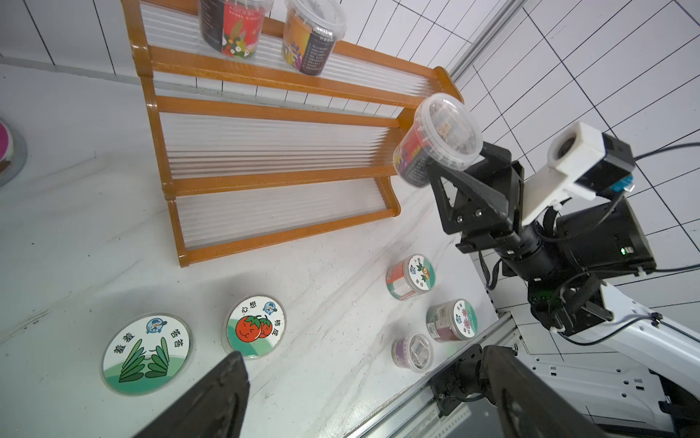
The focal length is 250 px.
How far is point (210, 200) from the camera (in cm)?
45.9
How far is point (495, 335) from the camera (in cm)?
71.1
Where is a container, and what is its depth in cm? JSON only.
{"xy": [443, 137], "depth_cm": 24.1}
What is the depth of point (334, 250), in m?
0.554
